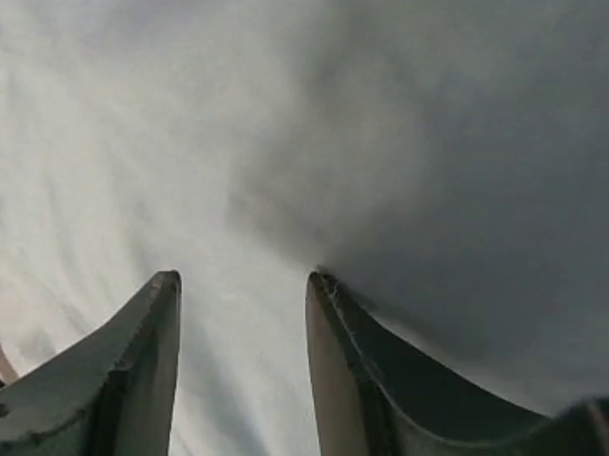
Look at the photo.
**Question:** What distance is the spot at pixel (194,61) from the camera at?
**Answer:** 158 millimeters

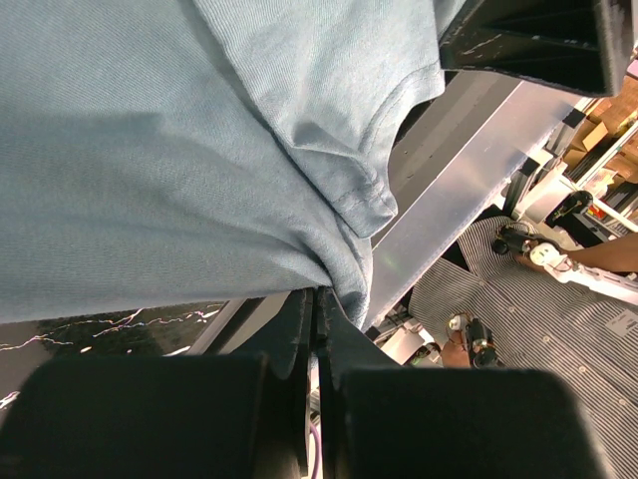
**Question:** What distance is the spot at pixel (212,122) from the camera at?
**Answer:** 127 millimeters

